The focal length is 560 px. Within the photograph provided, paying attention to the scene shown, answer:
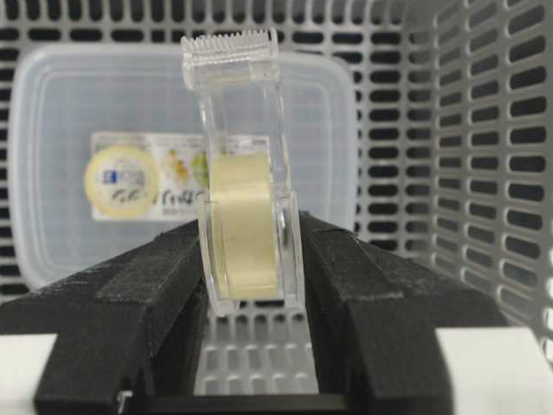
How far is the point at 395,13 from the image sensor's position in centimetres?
42.6

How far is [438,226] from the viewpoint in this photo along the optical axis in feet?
1.382

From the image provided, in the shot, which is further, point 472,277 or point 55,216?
point 472,277

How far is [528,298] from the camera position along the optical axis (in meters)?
0.323

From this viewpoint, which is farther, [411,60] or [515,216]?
[411,60]

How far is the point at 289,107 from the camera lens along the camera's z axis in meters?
0.346

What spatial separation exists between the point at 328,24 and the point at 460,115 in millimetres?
119

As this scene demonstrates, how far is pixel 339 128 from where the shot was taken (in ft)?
1.147

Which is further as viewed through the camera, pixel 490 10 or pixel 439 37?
pixel 439 37

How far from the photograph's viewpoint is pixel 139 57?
335 mm

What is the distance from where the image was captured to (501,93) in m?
0.340

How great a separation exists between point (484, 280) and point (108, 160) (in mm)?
252

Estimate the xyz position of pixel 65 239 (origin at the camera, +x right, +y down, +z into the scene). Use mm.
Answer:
(-130, 20, 341)

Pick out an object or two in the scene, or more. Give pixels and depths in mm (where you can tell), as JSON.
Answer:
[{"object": "clear dispenser", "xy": [247, 199]}, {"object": "printed card", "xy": [143, 177], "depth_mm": 336}]

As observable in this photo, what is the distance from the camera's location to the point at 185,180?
1.128 ft

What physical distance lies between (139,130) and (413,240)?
9.21 inches

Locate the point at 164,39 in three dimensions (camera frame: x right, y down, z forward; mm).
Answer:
(-81, -122, 402)

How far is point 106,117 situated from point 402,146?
0.225 metres
